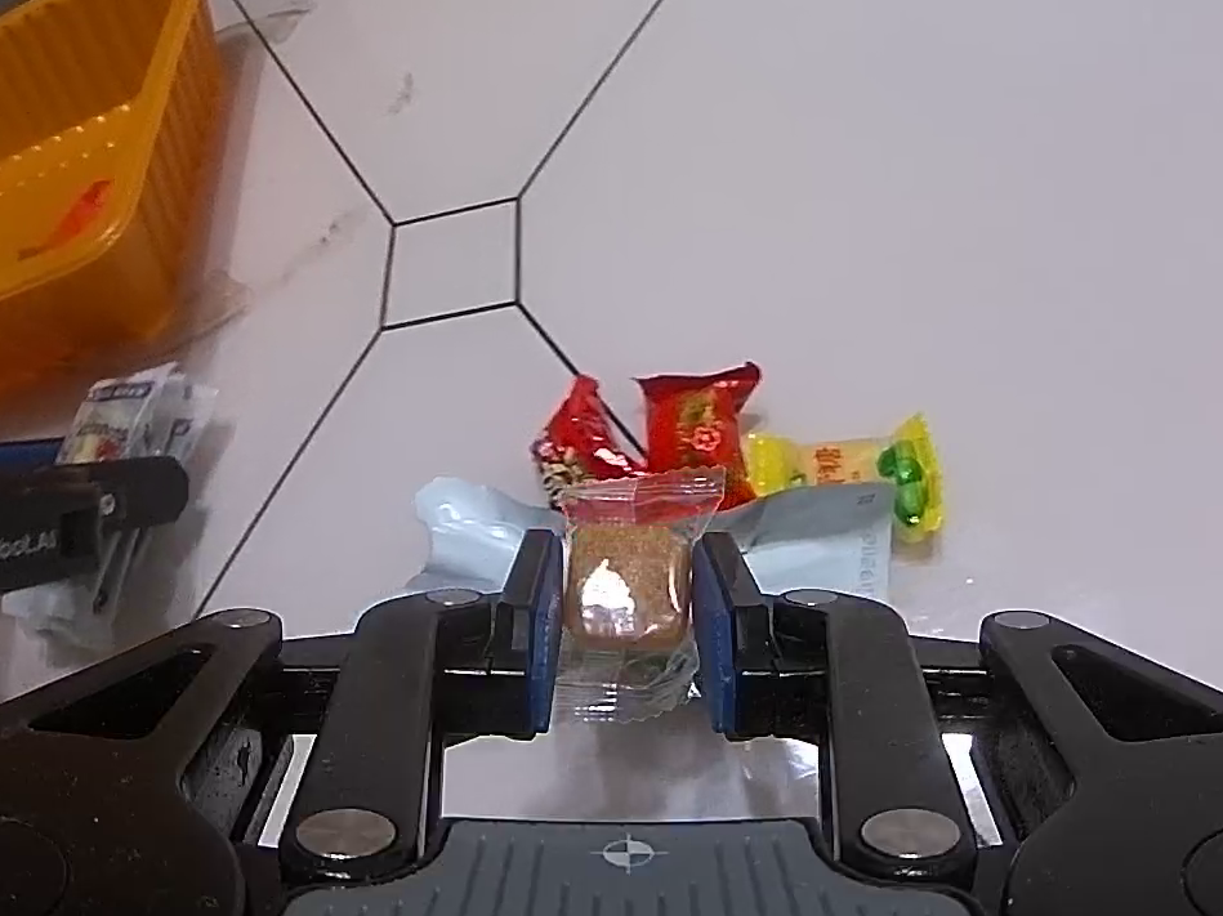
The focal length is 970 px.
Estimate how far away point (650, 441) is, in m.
0.234
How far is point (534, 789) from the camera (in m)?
0.203
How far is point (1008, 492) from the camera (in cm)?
22.2
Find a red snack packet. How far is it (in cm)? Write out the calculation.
Pixel: (575, 447)
Edge pixels: (536, 465), (612, 423)
Span in the image = sqrt((612 - 536)**2 + (465 - 423)**2) = 87 px
Actual span ~ 2.1 cm
Distance = focal length * actual span / span in the image = 970 * 2.1 / 87 = 23.4 cm
